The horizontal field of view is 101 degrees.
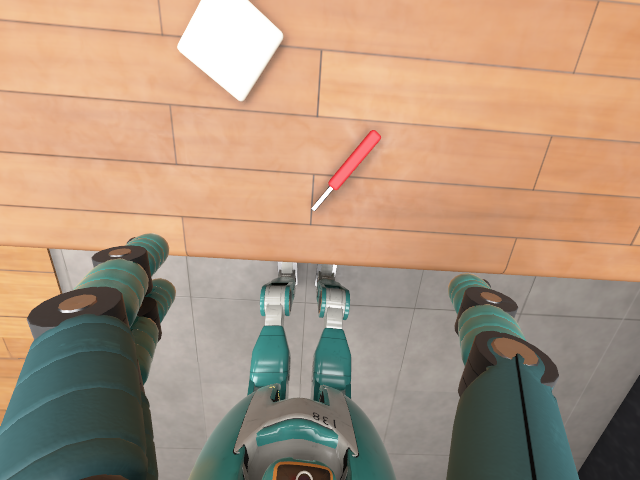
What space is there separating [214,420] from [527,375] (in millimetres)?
2115

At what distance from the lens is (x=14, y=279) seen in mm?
1312

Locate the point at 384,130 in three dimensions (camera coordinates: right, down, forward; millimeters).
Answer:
(93, -158, 380)

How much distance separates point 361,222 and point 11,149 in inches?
20.66

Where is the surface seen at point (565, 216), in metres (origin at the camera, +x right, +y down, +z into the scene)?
(0.402, -0.038, 0.431)

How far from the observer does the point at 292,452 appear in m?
0.430

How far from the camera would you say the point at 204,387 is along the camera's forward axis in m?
1.599

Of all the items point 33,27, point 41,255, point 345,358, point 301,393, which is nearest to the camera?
point 33,27

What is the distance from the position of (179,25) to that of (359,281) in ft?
3.966

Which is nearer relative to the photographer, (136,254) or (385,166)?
(136,254)

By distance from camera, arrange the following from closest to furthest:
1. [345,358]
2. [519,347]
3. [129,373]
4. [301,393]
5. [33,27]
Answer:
1. [129,373]
2. [519,347]
3. [33,27]
4. [345,358]
5. [301,393]

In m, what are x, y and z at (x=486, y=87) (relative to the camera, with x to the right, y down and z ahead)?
(0.231, -0.211, 0.364)

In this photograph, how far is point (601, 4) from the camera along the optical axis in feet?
1.098

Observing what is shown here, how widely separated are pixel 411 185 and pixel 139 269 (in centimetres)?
39.0

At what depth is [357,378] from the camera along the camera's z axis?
1598mm

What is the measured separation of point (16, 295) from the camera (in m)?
1.343

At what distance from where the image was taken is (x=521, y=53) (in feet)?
1.152

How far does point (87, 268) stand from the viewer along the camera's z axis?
51.76 inches

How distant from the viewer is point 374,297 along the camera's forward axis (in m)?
1.405

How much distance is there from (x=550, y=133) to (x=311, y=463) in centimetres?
58.8

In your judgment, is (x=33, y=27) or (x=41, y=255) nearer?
(x=33, y=27)

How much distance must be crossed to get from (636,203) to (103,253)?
0.679 metres

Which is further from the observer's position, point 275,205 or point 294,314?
point 294,314
